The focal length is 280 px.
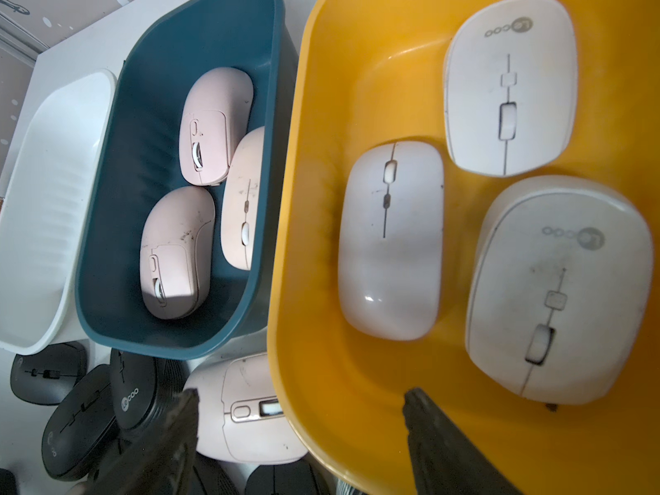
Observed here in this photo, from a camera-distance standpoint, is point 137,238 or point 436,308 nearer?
point 436,308

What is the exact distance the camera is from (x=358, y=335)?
175 millimetres

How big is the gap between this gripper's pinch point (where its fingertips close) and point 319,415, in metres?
0.036

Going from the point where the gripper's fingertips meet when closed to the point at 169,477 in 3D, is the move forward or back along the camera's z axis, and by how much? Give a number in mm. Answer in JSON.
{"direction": "back", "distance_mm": 21}

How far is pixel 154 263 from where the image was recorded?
204 millimetres

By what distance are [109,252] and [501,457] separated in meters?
0.272

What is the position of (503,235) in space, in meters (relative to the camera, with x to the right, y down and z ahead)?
(0.079, -0.005, 0.137)

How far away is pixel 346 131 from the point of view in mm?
199

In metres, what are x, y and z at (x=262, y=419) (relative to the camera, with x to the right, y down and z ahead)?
(-0.039, 0.091, 0.155)

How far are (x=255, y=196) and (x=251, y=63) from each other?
4.97 inches

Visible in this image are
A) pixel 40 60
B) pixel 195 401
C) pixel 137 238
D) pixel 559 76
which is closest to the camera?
pixel 195 401

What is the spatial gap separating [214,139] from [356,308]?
16.7cm

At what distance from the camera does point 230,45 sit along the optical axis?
0.222 metres

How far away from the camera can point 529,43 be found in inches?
5.86

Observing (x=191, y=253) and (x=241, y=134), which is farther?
(x=241, y=134)

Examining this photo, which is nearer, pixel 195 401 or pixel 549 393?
pixel 195 401

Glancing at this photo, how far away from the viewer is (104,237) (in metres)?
0.202

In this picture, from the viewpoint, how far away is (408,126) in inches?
7.59

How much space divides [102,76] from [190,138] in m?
0.125

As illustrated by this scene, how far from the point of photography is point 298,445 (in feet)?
0.513

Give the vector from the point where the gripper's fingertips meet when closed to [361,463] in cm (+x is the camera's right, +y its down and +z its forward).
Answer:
(2.1, 2.9, 1.5)

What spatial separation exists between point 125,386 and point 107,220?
4.78 inches

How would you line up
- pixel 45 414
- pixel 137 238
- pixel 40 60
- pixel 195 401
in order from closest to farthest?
1. pixel 195 401
2. pixel 137 238
3. pixel 45 414
4. pixel 40 60

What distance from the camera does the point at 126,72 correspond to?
221mm

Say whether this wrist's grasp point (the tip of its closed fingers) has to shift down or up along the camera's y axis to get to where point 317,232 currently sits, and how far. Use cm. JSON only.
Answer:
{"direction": "up", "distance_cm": 5.8}

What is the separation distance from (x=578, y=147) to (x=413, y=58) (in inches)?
4.37

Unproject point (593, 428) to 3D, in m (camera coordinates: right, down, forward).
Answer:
(0.112, 0.073, 0.133)
